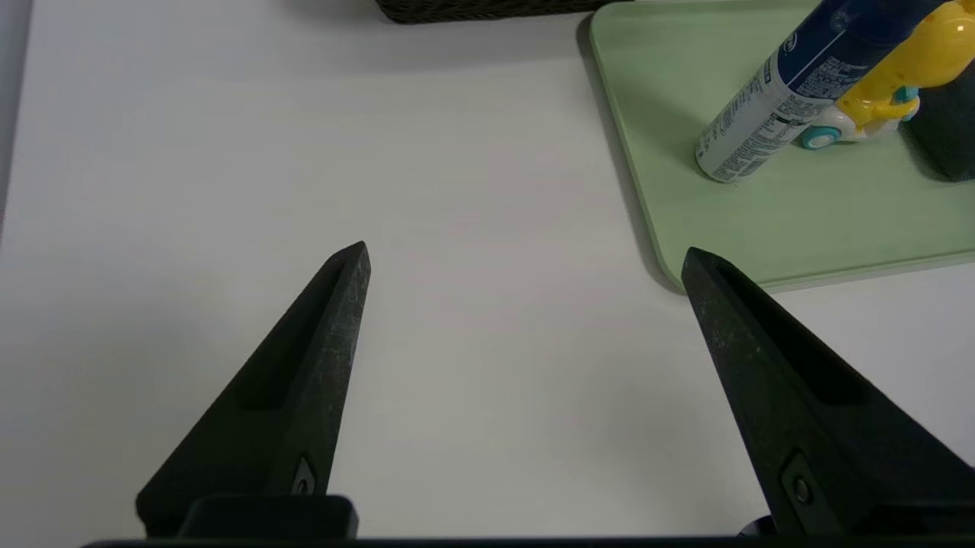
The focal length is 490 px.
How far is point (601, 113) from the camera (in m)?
0.393
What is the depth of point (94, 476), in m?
0.269
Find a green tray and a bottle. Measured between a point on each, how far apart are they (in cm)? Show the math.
Green tray: at (844, 210), depth: about 38.7 cm
Bottle: at (851, 31), depth: about 24.8 cm
Difference in the image plane: about 12.2 cm
Depth difference = 38.7 - 24.8 = 13.9 cm
Total distance = sqrt(difference in the image plane^2 + depth difference^2) = sqrt(12.2^2 + 13.9^2) = 18.5 cm
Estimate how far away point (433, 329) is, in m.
0.319
